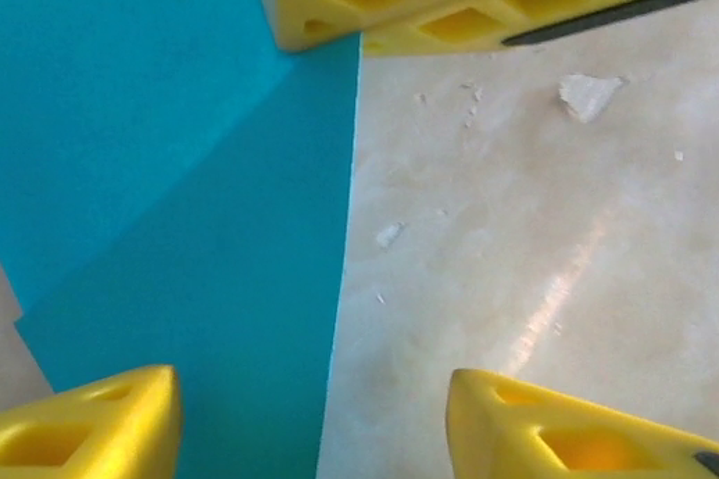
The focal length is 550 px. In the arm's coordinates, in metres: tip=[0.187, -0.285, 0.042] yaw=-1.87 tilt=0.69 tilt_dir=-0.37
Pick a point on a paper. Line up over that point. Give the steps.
Paper: at (150, 160)
Spot straight below the gripper: (310, 386)
Offset right in the picture ≈ -0.037 m
Offset up in the picture ≈ 0.048 m
Picture right, in the arm's axes = (cos(yaw), sin(yaw)) = (cos(-1.87), sin(-1.87)) = (-0.295, -0.956)
Picture up, in the arm's axes = (-sin(yaw), cos(yaw)) = (0.956, -0.295)
Move = offset right × picture right + offset up × picture up = -0.037 × (-0.295, -0.956) + 0.048 × (0.956, -0.295) = (0.057, 0.021) m
New position = tip + move = (0.187, -0.285) + (0.057, 0.021) = (0.244, -0.264) m
Length of the move = √(0.057² + 0.021²) = 0.061 m
Already lined up (within 0.02 m)? 0.061 ≥ 0.02, so no
